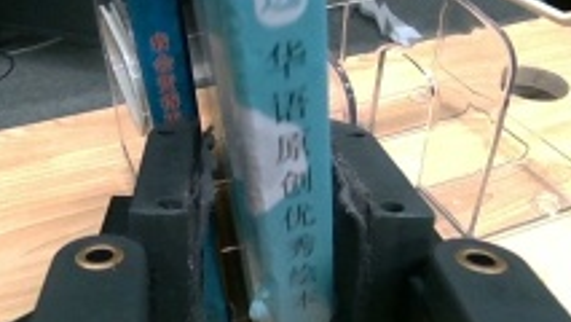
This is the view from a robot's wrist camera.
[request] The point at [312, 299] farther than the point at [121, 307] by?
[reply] 2.4 centimetres
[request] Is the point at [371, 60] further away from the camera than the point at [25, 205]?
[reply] Yes
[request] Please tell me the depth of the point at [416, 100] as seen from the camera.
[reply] 44.1 centimetres
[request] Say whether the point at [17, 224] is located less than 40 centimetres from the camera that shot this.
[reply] Yes
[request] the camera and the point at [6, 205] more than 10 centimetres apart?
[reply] Yes
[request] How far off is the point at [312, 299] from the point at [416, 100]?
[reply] 37.4 centimetres
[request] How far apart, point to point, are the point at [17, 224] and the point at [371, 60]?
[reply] 24.9 centimetres
